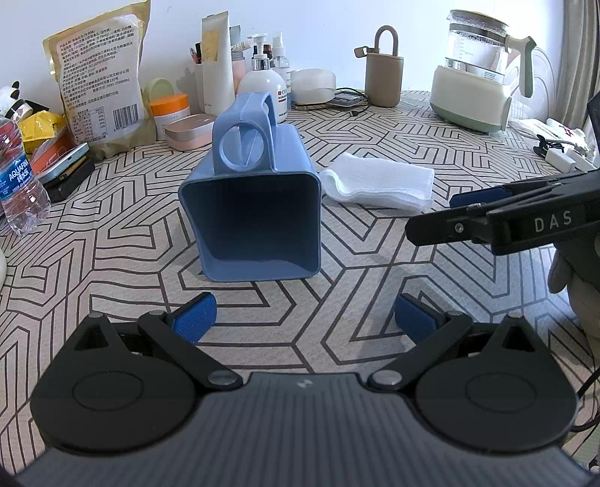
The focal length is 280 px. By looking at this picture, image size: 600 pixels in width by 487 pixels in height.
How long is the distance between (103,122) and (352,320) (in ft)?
1.273

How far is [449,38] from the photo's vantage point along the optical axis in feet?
1.210

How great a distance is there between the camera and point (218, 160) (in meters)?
0.123

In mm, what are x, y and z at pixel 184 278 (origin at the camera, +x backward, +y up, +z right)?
(-165, -30, -75)

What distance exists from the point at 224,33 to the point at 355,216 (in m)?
0.293

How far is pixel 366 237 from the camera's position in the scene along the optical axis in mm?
196

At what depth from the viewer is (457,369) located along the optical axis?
0.055m

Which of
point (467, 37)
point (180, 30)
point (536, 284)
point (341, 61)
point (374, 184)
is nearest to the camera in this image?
point (536, 284)

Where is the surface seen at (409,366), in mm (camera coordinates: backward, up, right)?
(-62, -35, 28)

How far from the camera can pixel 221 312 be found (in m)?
0.147

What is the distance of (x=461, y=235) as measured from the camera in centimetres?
12.3

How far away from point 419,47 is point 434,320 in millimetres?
790

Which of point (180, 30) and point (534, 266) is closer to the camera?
point (534, 266)

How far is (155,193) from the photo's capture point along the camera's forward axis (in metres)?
0.245

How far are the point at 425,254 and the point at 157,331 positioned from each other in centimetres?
17.0

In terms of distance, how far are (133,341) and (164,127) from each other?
1.185 feet

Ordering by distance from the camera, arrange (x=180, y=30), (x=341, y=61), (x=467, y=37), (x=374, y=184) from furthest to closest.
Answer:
(x=341, y=61) > (x=180, y=30) > (x=467, y=37) > (x=374, y=184)

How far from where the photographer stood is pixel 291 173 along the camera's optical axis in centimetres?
12.6

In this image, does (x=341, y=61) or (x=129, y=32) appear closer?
(x=129, y=32)

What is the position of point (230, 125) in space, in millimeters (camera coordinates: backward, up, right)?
(-117, 48, -33)

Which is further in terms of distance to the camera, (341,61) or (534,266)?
(341,61)

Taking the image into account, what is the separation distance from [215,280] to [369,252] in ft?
0.332

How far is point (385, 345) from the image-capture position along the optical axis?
0.429 feet
